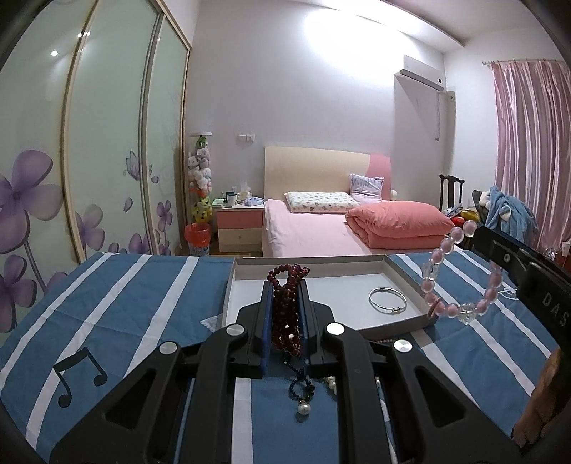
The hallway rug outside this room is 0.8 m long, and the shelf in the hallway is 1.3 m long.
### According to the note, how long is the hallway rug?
The hallway rug is 0.8 m long.

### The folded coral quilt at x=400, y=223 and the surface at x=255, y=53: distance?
Approx. 7.4 feet.

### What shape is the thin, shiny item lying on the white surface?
It is a round ring.

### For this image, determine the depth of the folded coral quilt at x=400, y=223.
Approx. 4.1 feet.

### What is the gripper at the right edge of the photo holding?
A strand of pale pink beads

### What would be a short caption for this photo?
Robot grippers handling beads in a bedroom

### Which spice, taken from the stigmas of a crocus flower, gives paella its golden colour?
Saffron

